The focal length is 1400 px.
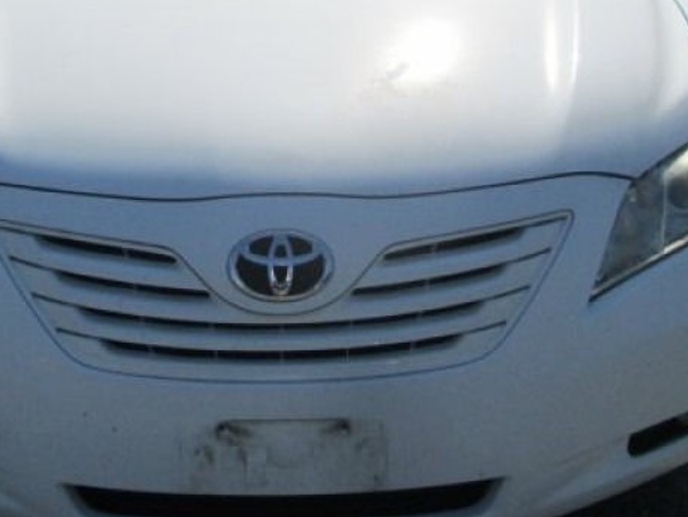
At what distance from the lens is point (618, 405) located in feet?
7.64

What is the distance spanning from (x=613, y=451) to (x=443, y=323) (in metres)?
0.39

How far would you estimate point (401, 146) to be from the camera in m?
2.33

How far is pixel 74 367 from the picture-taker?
221 centimetres

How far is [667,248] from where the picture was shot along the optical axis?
7.88ft

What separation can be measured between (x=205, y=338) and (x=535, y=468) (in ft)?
1.89

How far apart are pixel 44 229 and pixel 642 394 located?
1.02 metres

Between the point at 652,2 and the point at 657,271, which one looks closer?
the point at 657,271

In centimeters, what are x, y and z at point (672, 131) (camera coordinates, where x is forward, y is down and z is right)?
(249, -23, 58)

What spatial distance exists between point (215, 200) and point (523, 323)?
530mm

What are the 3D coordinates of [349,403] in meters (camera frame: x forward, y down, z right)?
(2.21, 0.23, 0.01)

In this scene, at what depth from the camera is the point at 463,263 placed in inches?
88.4

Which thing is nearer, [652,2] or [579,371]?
[579,371]

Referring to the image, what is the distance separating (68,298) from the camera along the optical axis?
2233 mm

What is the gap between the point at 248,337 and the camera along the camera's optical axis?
2215 millimetres

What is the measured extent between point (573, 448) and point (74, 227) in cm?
89

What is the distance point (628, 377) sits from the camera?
232cm

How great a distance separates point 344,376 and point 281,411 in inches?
4.4

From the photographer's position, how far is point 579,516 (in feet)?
9.32

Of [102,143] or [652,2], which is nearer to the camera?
[102,143]

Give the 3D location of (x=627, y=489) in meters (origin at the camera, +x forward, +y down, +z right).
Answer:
(2.47, 0.39, 0.49)
